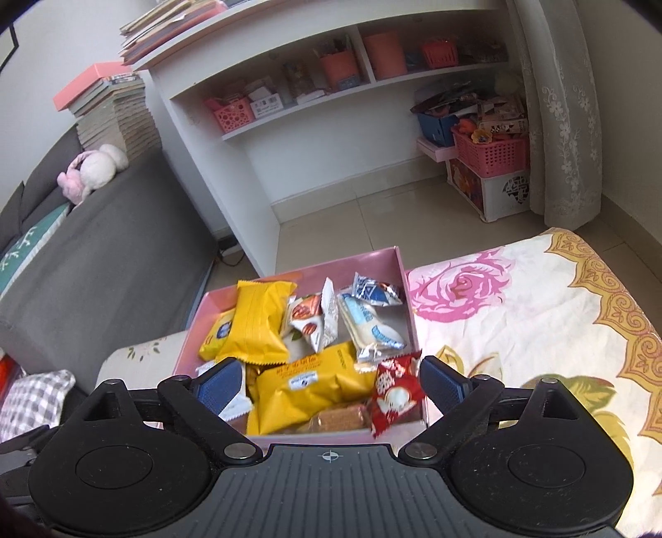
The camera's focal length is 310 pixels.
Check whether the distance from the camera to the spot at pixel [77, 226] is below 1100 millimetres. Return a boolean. True
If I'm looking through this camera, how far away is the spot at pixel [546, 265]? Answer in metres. Approx. 0.286 metres
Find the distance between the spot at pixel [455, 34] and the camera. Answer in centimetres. Approx. 66.5 centimetres
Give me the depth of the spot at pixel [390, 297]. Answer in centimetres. Approx. 29.6 centimetres
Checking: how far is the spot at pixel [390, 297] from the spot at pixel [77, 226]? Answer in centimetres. Approx. 65.6 centimetres
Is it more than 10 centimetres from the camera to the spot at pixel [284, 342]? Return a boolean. True
